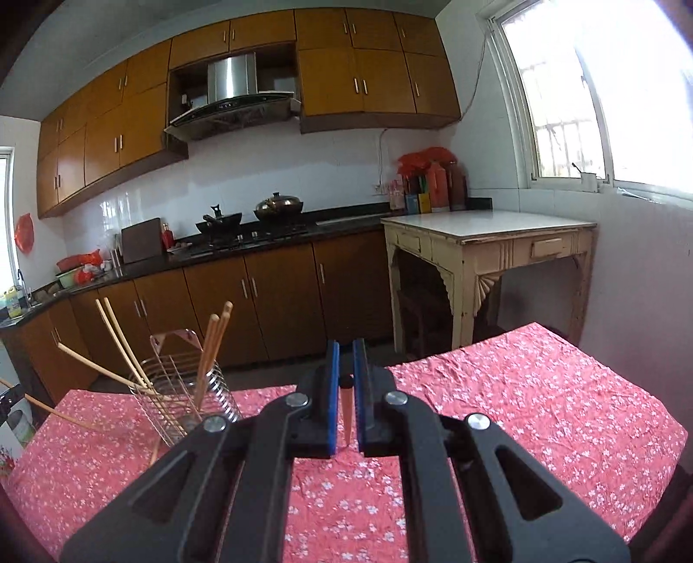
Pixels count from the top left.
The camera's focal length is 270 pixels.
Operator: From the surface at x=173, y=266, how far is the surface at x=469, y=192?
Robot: 195 cm
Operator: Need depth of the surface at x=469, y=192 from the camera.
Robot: 167 cm
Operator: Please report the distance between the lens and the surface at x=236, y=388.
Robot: 130 cm
